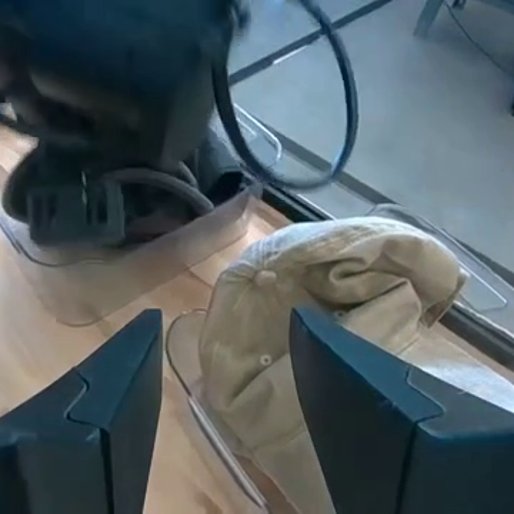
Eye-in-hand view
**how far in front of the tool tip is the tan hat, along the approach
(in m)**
Only counting the approach direction, the tan hat is forward of the fingertip plane by 0.199 m.

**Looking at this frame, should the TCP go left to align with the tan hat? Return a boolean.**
False

